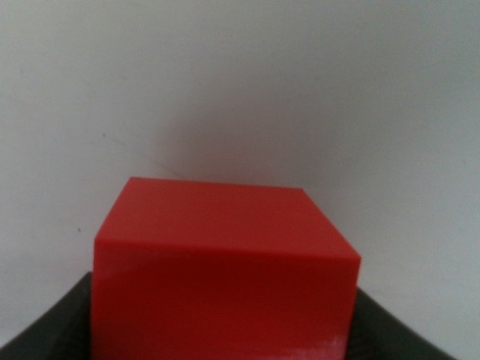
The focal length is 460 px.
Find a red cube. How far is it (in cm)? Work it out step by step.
Location: (213, 270)
Endpoints: (93, 272), (357, 272)
Apparent span = 357 − 93 = 264 px
True span ≈ 5.2 cm
Distance from the camera = focal length × true span / apparent span = 460 × 5.2 / 264 = 9.1 cm
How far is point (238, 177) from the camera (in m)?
0.146
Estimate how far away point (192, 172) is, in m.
0.147
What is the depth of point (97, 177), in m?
0.149
